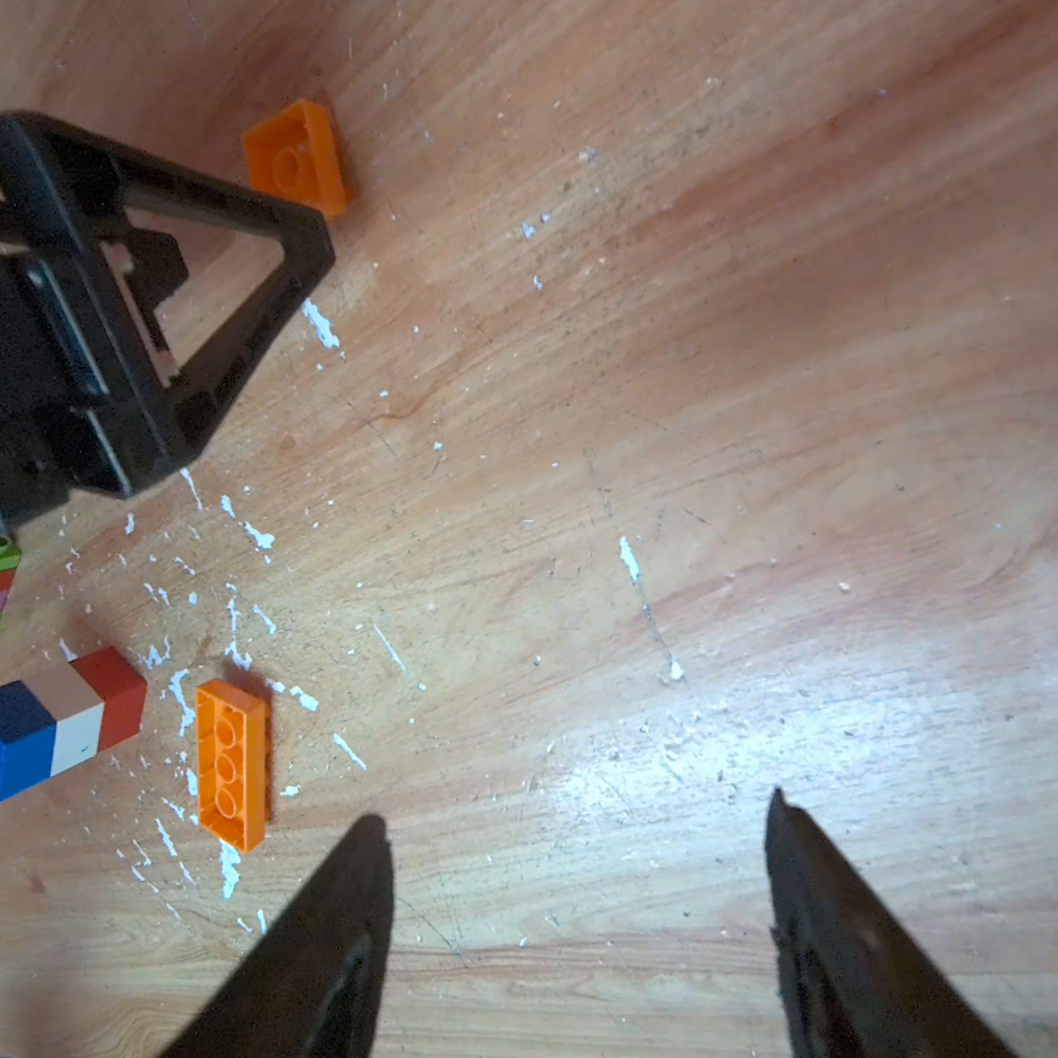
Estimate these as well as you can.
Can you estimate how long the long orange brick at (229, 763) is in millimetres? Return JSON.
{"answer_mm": 69}

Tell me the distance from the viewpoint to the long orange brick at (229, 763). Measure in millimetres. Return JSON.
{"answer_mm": 273}

